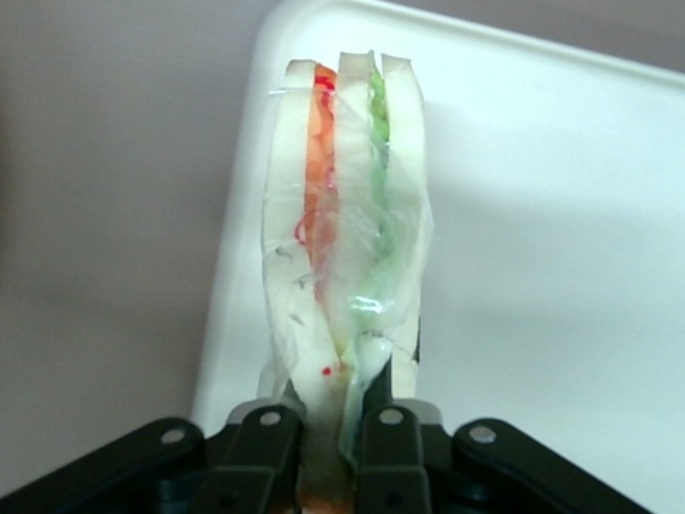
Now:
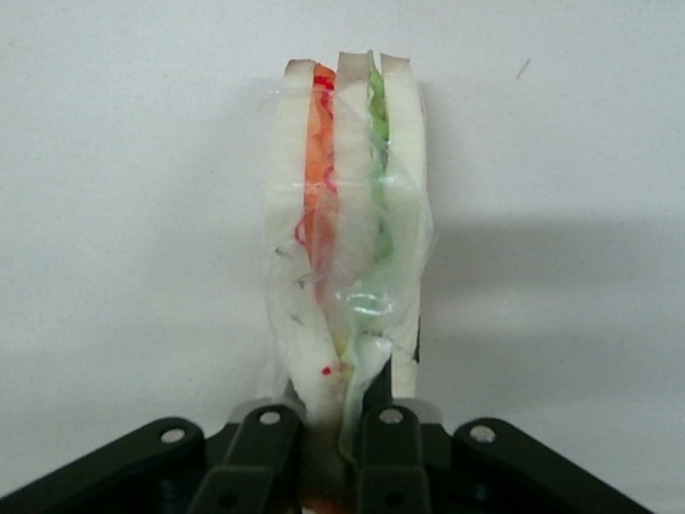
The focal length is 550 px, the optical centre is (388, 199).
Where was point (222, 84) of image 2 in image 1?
[515, 167]
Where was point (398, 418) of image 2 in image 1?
on the gripper
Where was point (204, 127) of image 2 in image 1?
[492, 197]
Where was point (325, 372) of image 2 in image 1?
moved
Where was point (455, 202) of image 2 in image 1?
[663, 294]
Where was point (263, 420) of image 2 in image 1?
on the gripper
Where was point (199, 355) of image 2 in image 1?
[440, 366]
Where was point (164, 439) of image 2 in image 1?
on the gripper
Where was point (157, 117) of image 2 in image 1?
[459, 182]
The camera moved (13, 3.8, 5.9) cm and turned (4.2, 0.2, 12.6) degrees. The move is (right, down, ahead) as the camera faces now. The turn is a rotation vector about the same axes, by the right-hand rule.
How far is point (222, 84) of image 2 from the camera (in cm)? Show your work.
Same point in image 1: (515, 167)
Lens distortion: small
With the camera's turn undone = (515, 167) rotated by (-4.2, -0.2, -12.6) degrees = (507, 180)
Shift in x = 507 - 222 = 285 px
Pixels from centre = 507 - 388 = 119 px
Depth = (focal length * move right - pixels from centre * move ahead) / shift = (550 * 13 - 119 * 5.9) / 285 = (7150 - 702.1) / 285 = 6447.9 / 285 = 22.6 cm
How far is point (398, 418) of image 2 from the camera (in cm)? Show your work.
Same point in image 1: it moves with the camera, so can't triangulate
Estimated depth ≈ 11.7 cm
